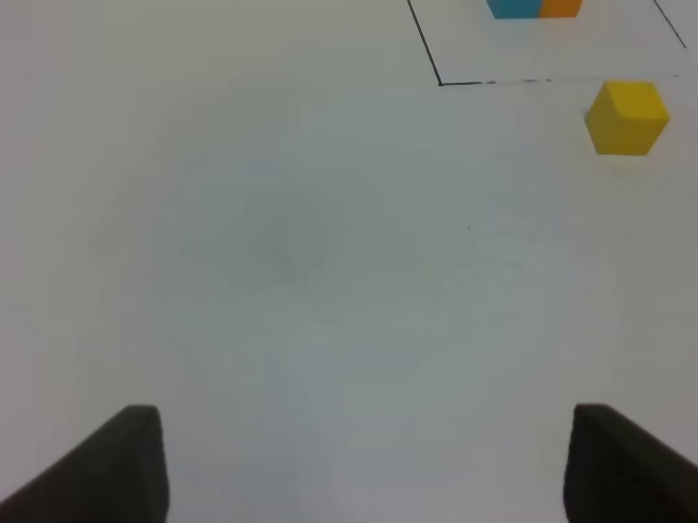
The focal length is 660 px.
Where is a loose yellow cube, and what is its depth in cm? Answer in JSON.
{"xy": [626, 117], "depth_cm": 47.7}
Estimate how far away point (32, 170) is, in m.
0.424
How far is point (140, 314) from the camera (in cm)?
37.4
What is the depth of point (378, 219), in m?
0.438
